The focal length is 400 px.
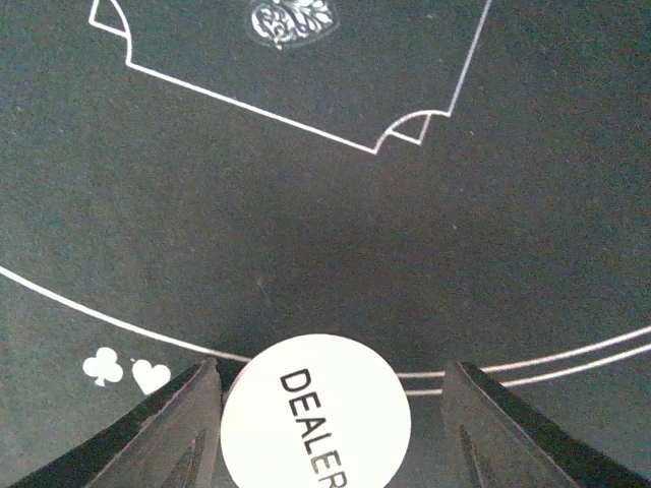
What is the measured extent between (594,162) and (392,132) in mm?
52

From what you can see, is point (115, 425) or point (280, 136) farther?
point (280, 136)

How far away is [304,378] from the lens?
0.309 ft

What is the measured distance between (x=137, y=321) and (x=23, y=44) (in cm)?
6.5

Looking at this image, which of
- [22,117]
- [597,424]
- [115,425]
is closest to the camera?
[115,425]

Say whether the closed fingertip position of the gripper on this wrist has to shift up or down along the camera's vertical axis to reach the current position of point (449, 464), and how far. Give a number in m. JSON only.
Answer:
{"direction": "down", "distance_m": 0.026}

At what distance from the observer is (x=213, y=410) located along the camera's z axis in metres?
0.09

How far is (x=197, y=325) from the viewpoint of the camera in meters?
0.10

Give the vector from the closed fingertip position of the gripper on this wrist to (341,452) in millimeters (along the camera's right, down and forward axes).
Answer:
(2, 17, 0)

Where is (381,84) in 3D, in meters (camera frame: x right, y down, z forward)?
(0.014, -0.037, 0.092)

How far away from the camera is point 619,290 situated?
0.341ft

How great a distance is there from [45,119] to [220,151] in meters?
0.04

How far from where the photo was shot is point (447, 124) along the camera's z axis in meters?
0.09

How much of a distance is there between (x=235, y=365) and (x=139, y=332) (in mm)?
24

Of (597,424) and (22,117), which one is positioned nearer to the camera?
(22,117)

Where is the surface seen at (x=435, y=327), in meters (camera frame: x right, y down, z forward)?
(0.029, 0.021, 0.101)

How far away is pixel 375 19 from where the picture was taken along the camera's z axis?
9.0 centimetres

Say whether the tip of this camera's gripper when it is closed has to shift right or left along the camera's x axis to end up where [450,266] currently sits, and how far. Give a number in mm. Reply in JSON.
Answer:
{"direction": "right", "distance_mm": 29}

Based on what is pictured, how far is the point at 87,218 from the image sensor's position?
0.296 ft

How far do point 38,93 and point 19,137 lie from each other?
1.1 cm

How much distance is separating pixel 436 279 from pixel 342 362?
3.1 cm

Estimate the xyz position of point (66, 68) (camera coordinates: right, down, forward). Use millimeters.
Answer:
(-55, -38, 86)

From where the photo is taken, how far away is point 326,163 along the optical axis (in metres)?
0.09

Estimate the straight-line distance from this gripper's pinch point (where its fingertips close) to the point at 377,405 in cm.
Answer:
1.2

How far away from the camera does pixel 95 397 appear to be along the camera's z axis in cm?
9.6

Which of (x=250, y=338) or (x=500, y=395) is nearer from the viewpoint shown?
(x=500, y=395)

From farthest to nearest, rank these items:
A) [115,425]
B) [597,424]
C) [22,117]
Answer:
[597,424] > [22,117] > [115,425]
